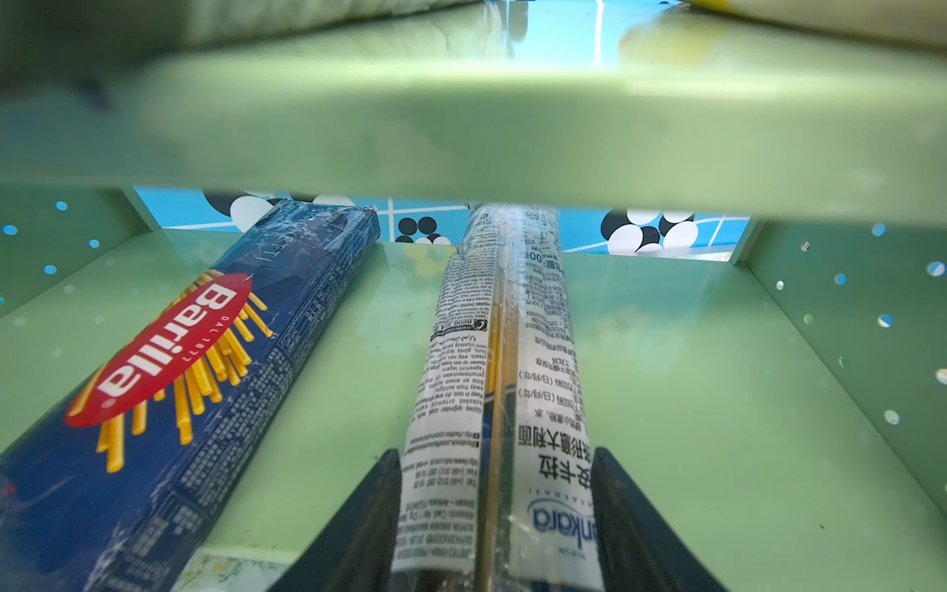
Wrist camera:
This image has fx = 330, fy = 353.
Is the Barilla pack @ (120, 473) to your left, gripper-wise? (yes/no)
yes
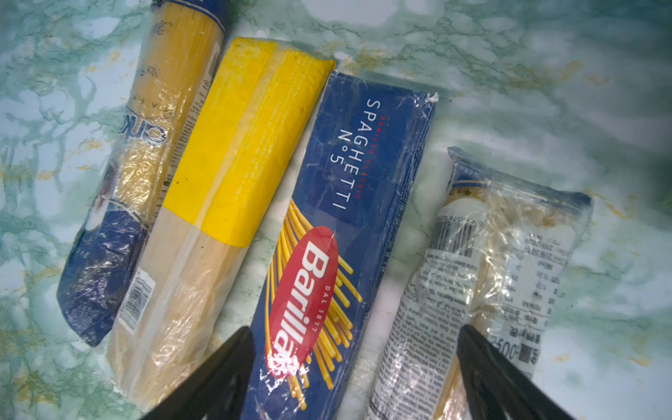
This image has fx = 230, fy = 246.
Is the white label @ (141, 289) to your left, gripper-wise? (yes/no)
yes
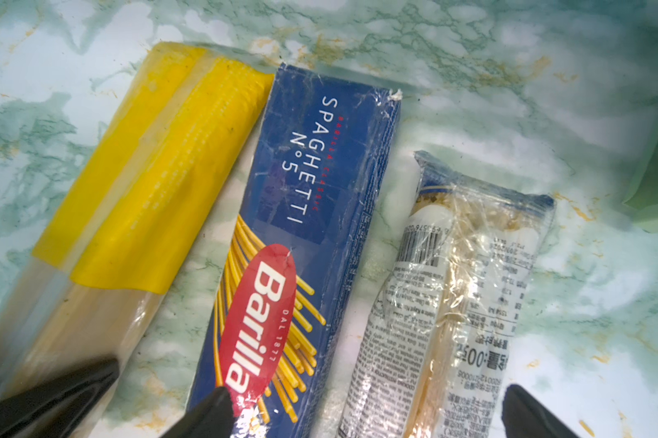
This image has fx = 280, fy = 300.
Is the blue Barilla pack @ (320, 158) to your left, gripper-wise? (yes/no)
yes
